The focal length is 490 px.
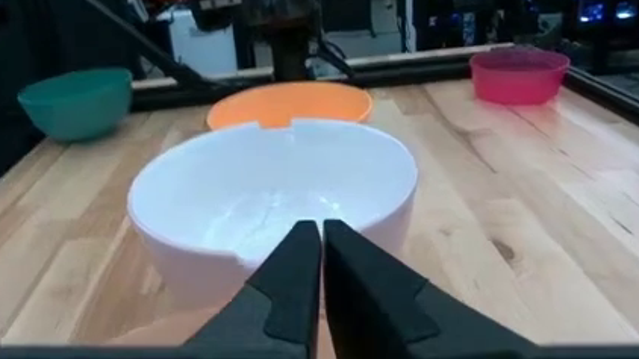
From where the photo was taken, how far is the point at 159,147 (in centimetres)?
60.1

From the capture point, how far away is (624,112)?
58.6 centimetres

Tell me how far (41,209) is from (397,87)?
511 millimetres

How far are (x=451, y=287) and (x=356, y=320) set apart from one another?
285 mm

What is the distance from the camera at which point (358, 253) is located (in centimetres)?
8.7

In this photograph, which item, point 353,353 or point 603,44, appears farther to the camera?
point 603,44

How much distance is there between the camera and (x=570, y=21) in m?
3.560

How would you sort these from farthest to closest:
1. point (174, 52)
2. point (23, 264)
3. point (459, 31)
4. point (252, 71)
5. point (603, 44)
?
point (603, 44) > point (459, 31) > point (174, 52) > point (252, 71) > point (23, 264)

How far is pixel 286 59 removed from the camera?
2.241 feet

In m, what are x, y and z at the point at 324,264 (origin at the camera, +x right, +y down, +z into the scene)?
(0.001, 0.016, 0.094)

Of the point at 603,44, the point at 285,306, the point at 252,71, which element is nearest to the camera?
the point at 285,306

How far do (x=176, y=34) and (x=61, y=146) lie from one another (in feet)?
4.999

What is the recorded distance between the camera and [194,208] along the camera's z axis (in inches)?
13.82

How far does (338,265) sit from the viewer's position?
0.088 m

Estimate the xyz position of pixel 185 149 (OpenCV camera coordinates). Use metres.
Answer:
(-0.100, -0.022, 0.354)

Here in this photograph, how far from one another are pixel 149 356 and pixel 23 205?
54.6 centimetres

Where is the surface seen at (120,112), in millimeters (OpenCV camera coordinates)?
(-268, -89, 632)

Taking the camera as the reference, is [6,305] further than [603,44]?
No

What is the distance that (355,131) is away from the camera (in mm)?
370

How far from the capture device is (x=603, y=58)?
3.456 metres

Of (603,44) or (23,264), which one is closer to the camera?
(23,264)

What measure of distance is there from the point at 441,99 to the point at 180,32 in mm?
1614

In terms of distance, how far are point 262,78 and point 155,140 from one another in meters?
0.220
